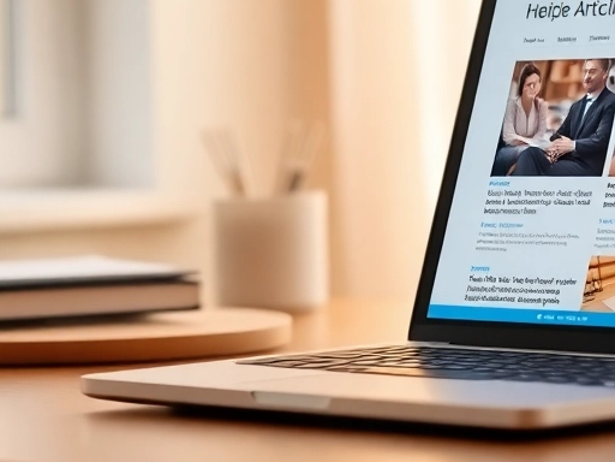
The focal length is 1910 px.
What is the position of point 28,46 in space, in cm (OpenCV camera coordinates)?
(-41, -27, 282)

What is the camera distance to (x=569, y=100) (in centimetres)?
118

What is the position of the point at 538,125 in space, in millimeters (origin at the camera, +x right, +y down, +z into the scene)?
(145, -66, 1190)

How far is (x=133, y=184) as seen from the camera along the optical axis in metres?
2.80

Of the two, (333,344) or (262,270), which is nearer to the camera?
(333,344)

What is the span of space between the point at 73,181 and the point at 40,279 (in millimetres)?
1459

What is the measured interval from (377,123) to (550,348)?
161cm

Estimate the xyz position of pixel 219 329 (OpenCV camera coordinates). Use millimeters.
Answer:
(-62, 69, 1359)

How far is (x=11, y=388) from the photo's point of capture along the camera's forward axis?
3.86ft

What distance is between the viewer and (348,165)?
2737 mm

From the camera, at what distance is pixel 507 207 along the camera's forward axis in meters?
1.18

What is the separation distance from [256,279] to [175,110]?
109 centimetres

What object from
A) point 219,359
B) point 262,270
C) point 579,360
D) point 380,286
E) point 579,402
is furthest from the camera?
point 380,286

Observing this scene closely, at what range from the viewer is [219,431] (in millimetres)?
938

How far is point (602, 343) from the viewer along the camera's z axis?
1.09 meters

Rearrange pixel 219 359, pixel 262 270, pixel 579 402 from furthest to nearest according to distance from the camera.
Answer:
pixel 262 270 > pixel 219 359 > pixel 579 402

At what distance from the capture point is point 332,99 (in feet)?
9.11

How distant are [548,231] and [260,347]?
281 mm

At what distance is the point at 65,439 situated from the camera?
0.94 metres

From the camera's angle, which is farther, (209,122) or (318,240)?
(209,122)

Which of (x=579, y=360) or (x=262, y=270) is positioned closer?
(x=579, y=360)

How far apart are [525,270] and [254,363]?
0.18m

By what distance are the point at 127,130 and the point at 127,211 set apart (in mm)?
179
